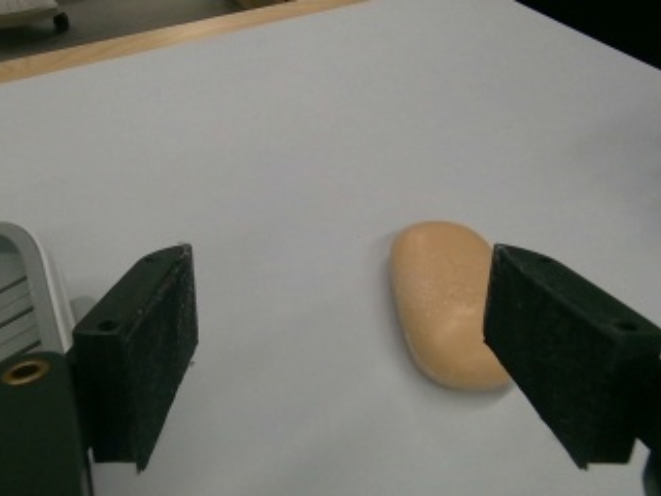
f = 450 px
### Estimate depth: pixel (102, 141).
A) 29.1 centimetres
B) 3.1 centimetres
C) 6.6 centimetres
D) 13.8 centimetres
A

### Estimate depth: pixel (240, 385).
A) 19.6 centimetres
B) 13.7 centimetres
A

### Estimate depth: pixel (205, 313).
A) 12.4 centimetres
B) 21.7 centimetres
B

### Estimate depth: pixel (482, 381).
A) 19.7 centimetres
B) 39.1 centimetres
A

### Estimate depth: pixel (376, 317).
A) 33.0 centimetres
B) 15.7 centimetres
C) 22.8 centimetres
C

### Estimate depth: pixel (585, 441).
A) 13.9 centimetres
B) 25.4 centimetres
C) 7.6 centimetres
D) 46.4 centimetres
C

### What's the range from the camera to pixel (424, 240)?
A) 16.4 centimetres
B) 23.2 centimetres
B

